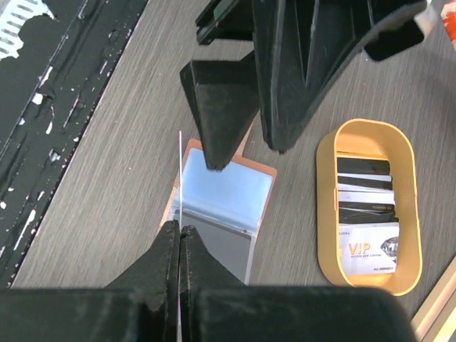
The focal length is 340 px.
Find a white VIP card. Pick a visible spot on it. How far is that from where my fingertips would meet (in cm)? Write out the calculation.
Where the fingertips would meet: pixel (179, 233), depth ~ 14.9 cm
White VIP card: pixel (369, 240), depth ~ 37.1 cm
Forward = object depth - fingertip depth = 37.1 - 14.9 = 22.2 cm
Right of the fingertips ~ 20.5 cm
Down from the fingertips ~ 3.6 cm
Straight-line distance = sqrt(forward**2 + right**2 + down**2) = sqrt(22.2**2 + 20.5**2 + 3.6**2) = 30.4 cm
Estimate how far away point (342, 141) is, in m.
0.41
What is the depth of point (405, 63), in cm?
45.9
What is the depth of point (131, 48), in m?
0.38
